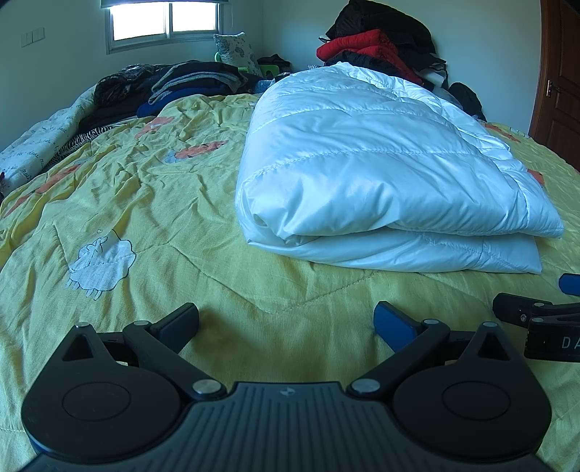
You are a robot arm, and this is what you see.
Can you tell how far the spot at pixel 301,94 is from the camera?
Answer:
~19.7 centimeters
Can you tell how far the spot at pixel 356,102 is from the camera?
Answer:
~17.3 centimeters
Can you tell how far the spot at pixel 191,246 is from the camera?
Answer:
~18.8 centimeters
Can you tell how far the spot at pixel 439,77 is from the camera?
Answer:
~138.3 centimeters
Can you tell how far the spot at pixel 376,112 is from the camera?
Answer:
~16.3 centimeters
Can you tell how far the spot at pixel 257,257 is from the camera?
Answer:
~17.7 centimeters
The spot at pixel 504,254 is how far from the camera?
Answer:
~15.2 centimeters
